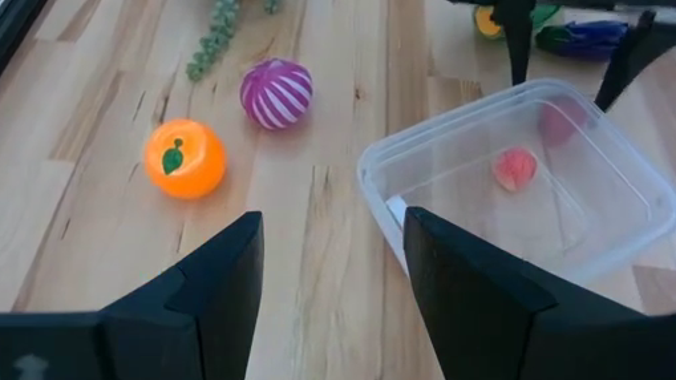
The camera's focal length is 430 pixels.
Fingertips to the striped ball, what's the distance?
Approximately 20.8 centimeters
Tell the distance of the fingers tips to the small pink-red bumpy toy fruit at pixel 514,168.
Approximately 24.3 centimeters
Sideways move to line up with the toy orange at pixel 183,148, please.
8.0 centimeters left
